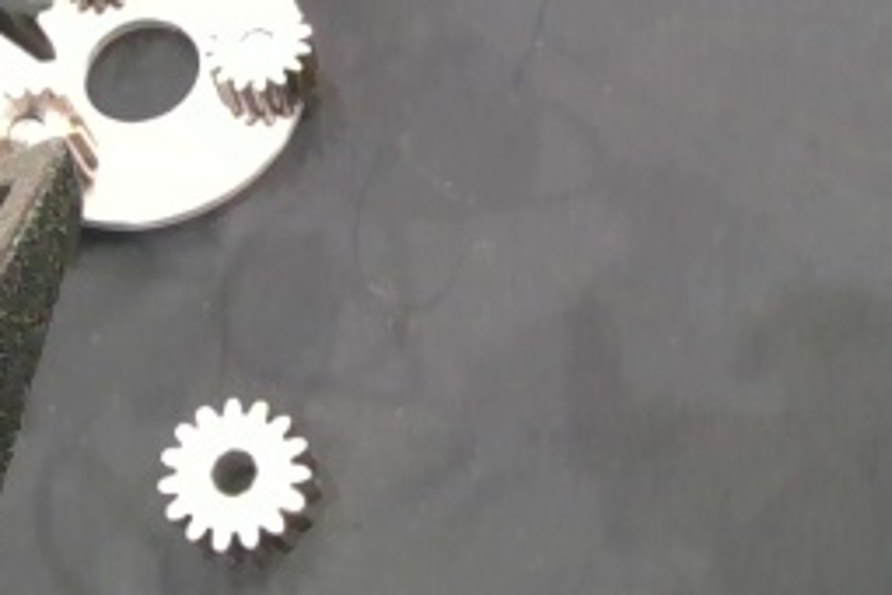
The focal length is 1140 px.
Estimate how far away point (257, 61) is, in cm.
43.9
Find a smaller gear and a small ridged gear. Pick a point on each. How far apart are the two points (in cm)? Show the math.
Smaller gear: pixel (260, 61), depth ≈ 43.9 cm
Small ridged gear: pixel (243, 470), depth ≈ 40.6 cm
Offset across the image ≈ 15.1 cm
Depth offset = 43.9 - 40.6 = 3.3 cm
Straight-line distance = √(offset across the image² + depth offset²) = √(15.1² + 3.3²) = 15.5 cm
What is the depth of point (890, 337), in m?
0.420
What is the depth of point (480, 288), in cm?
43.5
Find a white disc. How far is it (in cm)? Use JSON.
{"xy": [190, 155], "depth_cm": 45.4}
